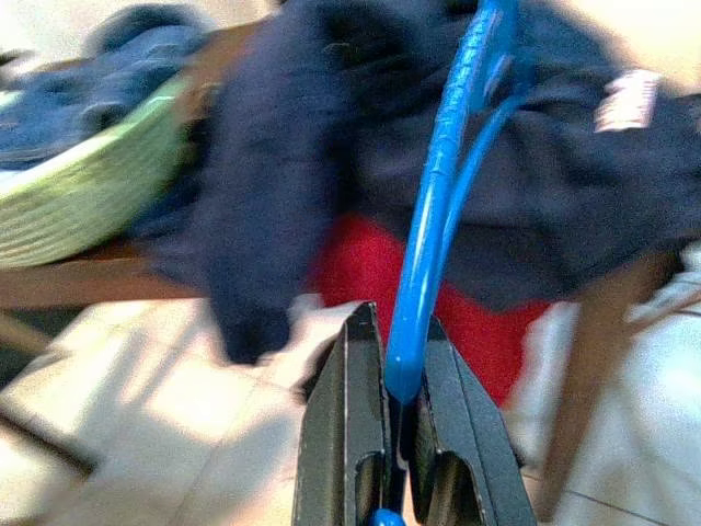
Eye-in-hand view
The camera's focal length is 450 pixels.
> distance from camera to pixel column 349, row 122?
About 30.8 cm.
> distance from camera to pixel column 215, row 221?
About 32.7 cm.
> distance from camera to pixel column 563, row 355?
About 42.2 cm.
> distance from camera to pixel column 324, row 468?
About 6.6 cm.
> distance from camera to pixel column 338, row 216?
About 31.3 cm.
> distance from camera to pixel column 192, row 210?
About 37.2 cm.
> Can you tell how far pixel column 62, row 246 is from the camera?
Estimated at 36.7 cm.
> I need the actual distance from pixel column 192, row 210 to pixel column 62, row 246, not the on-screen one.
approx 11.0 cm
